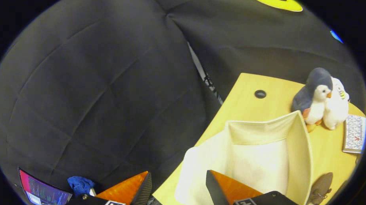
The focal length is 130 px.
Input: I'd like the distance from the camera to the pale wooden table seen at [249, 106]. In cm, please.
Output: 50.9 cm
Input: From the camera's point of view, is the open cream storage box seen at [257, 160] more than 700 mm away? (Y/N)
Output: N
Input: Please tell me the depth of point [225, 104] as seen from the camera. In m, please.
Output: 0.585 m
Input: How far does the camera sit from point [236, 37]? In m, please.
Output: 0.573 m
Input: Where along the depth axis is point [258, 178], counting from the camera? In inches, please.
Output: 10.8 in
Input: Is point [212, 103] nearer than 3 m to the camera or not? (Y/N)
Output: Y
